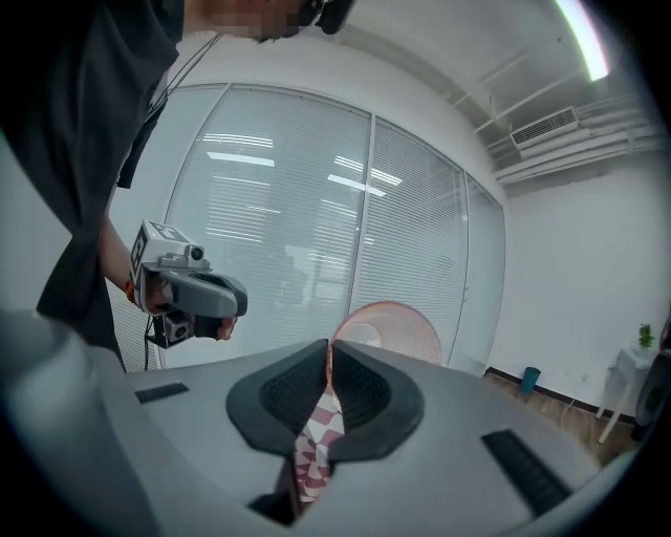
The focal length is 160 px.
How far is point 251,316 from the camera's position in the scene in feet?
2.398

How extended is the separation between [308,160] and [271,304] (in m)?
0.812

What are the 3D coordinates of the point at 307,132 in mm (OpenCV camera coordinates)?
(-150, -794, 794)

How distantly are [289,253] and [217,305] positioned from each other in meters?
0.678

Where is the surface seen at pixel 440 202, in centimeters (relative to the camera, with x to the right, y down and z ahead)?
(86.2, -48.0, 106.7)

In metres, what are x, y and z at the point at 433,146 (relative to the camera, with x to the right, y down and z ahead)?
(0.869, -1.005, 1.035)

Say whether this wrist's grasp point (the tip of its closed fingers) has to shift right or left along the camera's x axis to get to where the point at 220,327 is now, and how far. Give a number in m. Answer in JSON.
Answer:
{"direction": "left", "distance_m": 0.124}

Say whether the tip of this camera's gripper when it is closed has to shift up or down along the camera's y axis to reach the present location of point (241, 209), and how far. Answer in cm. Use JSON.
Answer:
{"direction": "up", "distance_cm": 32.7}

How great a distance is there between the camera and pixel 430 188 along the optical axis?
103.9 cm

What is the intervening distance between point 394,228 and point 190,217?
1.169 meters

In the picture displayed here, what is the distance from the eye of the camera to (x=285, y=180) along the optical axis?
2.530 ft

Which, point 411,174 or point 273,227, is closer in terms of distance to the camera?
point 273,227

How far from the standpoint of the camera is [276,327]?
76.4 cm

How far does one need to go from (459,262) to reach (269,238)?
1.447 meters

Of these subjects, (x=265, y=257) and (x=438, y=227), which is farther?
(x=438, y=227)

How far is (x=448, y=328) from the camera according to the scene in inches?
43.79

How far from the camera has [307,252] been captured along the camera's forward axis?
808 millimetres

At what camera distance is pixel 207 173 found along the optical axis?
65.3 centimetres

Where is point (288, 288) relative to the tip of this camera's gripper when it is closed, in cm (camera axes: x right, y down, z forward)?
(-21.5, 7.8, 67.7)

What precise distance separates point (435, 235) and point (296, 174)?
1036 mm

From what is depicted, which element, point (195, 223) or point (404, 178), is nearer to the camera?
point (195, 223)

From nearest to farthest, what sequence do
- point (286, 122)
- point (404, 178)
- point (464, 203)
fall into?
point (286, 122) → point (404, 178) → point (464, 203)

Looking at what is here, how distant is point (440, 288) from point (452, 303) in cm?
22.5

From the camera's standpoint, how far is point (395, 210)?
0.946 meters

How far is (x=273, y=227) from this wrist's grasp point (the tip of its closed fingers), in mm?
754

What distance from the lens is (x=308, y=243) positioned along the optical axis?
0.809 metres

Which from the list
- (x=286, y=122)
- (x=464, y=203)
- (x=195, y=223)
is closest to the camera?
(x=195, y=223)
